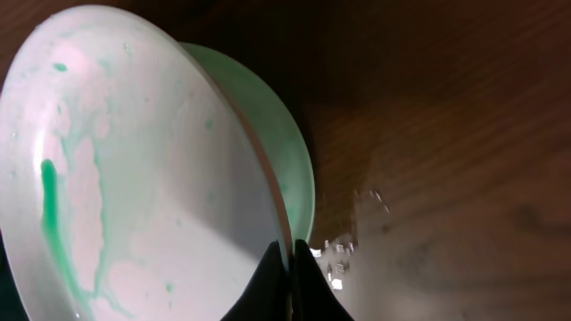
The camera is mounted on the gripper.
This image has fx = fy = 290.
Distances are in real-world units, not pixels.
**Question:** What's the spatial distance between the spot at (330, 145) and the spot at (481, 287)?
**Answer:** Going straight from the spot at (330, 145) to the spot at (481, 287) covers 0.129 metres.

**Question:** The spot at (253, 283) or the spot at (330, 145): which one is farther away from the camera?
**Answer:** Checking the spot at (253, 283) against the spot at (330, 145), the farther from the camera turns out to be the spot at (330, 145).

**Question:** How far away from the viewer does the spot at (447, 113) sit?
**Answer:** From the look of it, the spot at (447, 113) is 0.168 metres from the camera.

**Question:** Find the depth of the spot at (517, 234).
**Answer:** Seen from the camera, the spot at (517, 234) lies at a depth of 0.170 metres.

